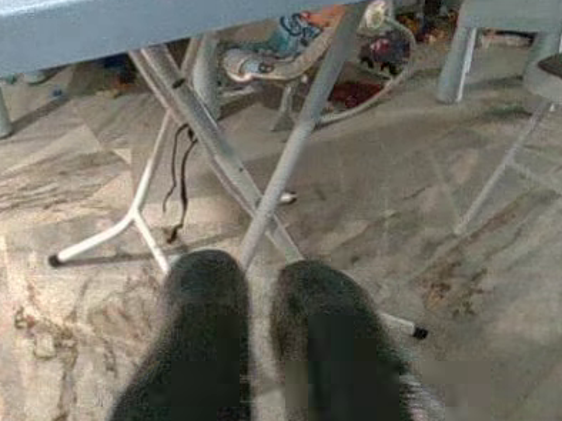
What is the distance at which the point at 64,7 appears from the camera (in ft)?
1.23

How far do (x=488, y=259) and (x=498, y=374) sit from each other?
311 mm

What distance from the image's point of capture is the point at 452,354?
1.04 metres

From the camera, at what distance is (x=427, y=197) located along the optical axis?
4.690 feet

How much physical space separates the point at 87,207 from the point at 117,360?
0.50 meters

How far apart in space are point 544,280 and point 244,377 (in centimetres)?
125.6

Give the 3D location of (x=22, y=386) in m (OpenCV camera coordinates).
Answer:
(-0.456, 0.309, 0.956)

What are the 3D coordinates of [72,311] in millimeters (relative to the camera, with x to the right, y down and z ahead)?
(-416, 201, 1101)

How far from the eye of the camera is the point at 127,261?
1.23m

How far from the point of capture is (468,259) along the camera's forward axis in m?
1.25

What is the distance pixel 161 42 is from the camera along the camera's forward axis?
41.7cm

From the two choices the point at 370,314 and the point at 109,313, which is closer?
the point at 370,314

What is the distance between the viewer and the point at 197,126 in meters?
0.72

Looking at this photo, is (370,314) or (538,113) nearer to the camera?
(370,314)

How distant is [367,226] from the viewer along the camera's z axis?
1.33 m

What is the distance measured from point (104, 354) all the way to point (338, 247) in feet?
1.79

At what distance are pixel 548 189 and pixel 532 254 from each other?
0.27 meters

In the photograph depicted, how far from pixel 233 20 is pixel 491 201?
1121mm

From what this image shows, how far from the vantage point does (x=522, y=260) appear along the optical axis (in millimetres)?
1250

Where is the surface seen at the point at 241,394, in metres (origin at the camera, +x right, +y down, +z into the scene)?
(-0.005, 0.021, 0.066)
